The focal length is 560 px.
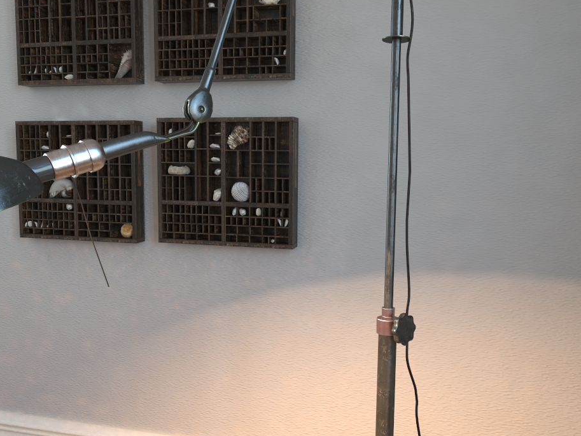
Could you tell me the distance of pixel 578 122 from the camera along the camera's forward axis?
5.24ft

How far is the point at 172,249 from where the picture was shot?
6.41 ft

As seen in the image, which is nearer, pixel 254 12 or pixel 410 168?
pixel 410 168

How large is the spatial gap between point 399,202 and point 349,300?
350mm

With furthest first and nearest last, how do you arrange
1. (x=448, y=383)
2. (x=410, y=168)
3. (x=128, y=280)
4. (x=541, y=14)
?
(x=128, y=280), (x=448, y=383), (x=541, y=14), (x=410, y=168)

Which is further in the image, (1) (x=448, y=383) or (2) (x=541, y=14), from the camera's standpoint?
(1) (x=448, y=383)

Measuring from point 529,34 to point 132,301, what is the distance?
1.55 metres

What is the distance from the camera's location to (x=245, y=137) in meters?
1.79

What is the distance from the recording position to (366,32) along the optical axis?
174 centimetres

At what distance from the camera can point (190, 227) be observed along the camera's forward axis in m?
1.90

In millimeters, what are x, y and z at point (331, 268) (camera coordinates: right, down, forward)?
(133, 163, 1808)

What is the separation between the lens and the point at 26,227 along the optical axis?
204 cm

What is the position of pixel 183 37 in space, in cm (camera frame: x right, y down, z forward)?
(-35, -59, 183)

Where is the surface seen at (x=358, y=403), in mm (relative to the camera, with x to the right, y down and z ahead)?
(218, 592, 1807)

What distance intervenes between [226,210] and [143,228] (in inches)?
13.1

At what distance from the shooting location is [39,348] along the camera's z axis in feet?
6.95

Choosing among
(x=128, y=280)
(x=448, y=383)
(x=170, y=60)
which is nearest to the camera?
(x=448, y=383)

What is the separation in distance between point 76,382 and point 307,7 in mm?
1552

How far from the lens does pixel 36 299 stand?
6.92ft

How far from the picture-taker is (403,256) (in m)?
1.75

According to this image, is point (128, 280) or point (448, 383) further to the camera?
point (128, 280)

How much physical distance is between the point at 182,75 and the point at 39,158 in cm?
129

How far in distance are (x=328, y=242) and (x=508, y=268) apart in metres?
0.55
